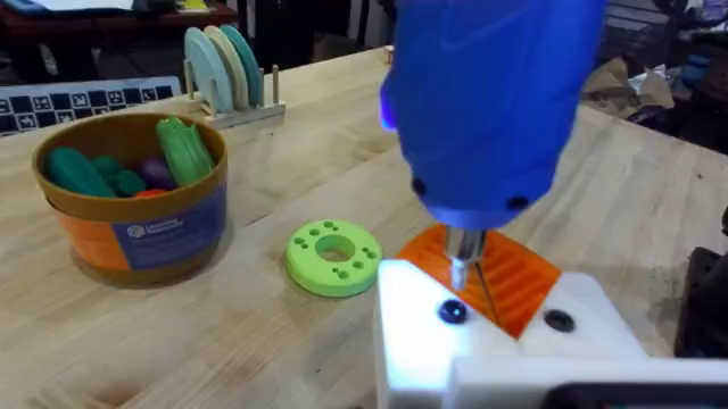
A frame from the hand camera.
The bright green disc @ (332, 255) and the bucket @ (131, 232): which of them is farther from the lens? The farther one is the bright green disc.
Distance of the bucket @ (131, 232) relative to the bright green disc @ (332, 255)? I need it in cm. The distance is about 17.6 centimetres.
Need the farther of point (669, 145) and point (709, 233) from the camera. Point (669, 145), by depth.
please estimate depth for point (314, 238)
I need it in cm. Around 39.2 centimetres.
